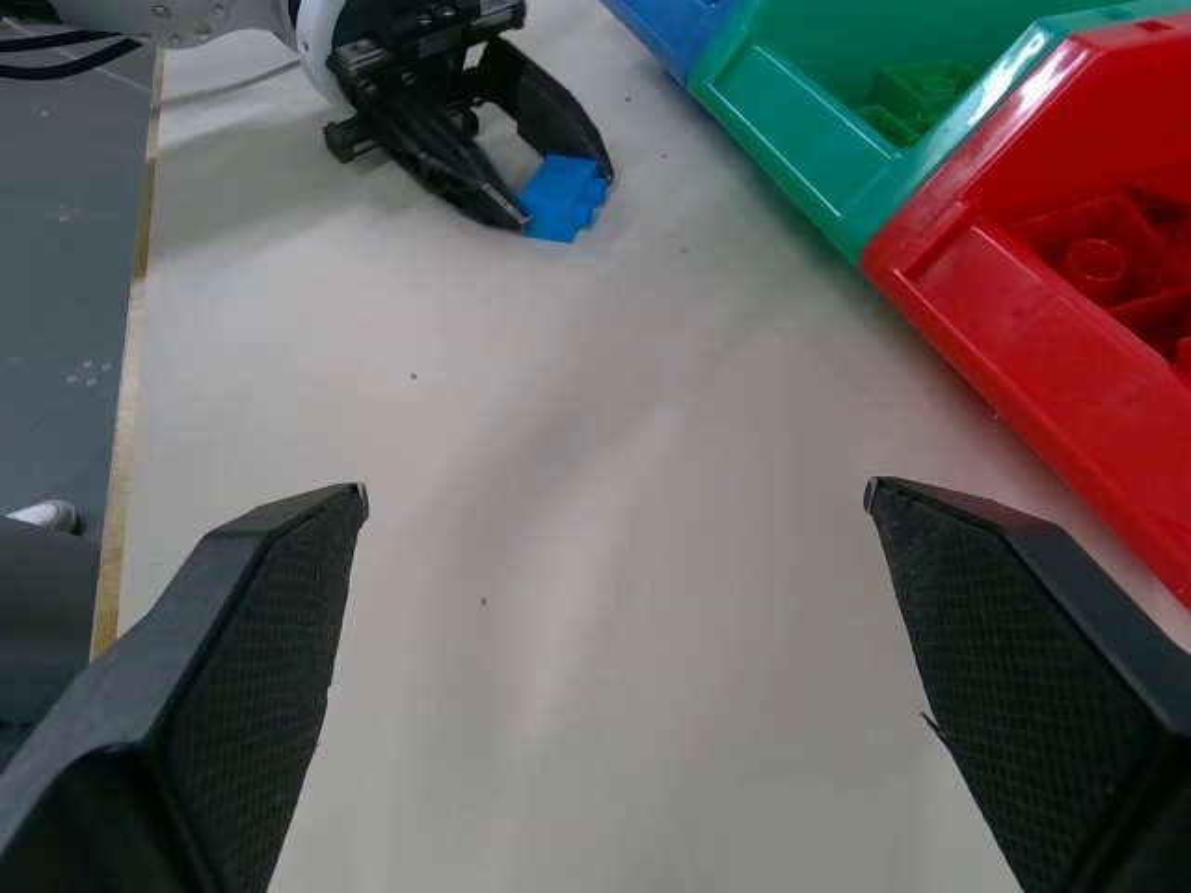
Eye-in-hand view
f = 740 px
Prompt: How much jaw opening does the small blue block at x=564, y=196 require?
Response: 2.9 centimetres.

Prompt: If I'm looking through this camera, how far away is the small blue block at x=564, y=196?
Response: 25.2 centimetres.

